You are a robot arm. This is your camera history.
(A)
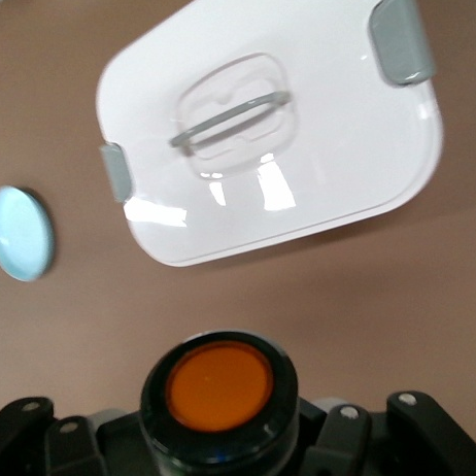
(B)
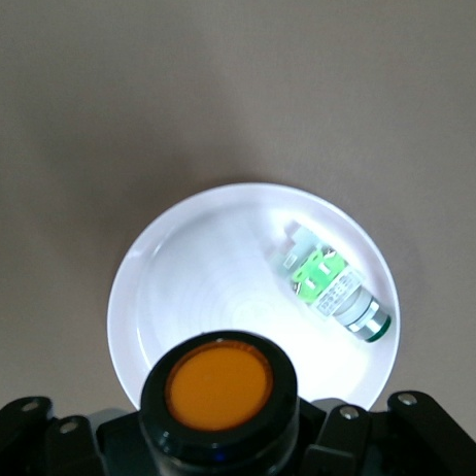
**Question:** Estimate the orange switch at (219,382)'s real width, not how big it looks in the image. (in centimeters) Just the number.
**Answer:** 2.7

